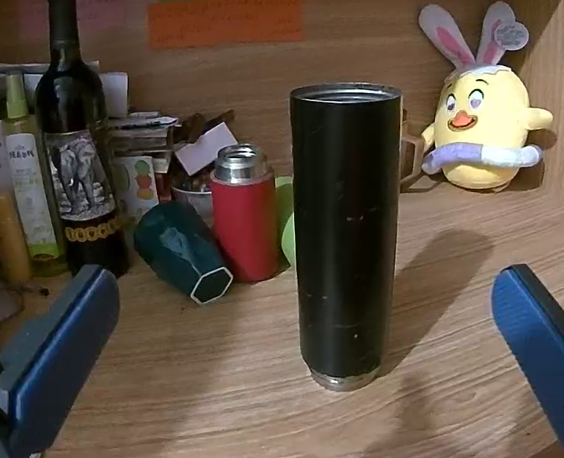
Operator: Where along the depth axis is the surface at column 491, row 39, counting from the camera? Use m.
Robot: 0.572
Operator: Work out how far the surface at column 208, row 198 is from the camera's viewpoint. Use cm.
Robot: 52.4
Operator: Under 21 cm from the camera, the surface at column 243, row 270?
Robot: no
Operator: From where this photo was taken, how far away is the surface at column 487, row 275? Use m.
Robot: 0.429
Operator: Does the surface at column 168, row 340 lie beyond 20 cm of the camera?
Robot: yes
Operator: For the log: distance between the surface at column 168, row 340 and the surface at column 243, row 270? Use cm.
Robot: 10.6
